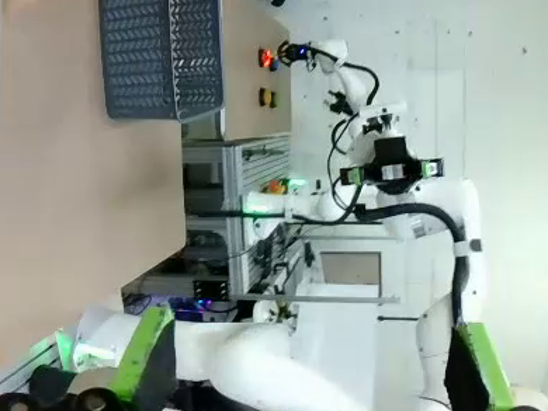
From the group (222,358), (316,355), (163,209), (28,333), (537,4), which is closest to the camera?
(28,333)

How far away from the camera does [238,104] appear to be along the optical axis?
77.05 inches

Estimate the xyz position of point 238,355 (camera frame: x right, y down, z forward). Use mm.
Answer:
(-60, 249, 820)

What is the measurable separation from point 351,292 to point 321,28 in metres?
1.78

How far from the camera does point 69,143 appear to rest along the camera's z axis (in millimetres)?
691

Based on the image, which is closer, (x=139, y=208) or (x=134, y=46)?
(x=134, y=46)

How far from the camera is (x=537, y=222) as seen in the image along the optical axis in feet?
9.53

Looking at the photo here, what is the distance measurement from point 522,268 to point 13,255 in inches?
121.39

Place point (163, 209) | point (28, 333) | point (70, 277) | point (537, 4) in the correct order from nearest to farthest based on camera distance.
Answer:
point (28, 333)
point (70, 277)
point (163, 209)
point (537, 4)

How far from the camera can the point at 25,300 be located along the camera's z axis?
59.8 cm

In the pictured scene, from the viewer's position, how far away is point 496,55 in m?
2.81

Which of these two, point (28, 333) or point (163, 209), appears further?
point (163, 209)

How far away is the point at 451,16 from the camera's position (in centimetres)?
284.0

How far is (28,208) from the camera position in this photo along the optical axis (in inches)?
23.92

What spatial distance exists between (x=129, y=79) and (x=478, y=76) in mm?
2638

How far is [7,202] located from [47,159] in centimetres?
9.6

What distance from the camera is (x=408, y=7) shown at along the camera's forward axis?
289.9 cm

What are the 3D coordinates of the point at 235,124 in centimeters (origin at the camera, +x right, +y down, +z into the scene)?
(-15.0, -31.4, 194.5)

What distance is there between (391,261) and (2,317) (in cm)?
264.3

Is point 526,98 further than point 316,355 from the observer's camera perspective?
Yes

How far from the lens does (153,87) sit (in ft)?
2.43

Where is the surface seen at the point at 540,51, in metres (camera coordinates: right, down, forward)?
(1.626, -0.945, 2.729)

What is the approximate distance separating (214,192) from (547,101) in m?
2.06
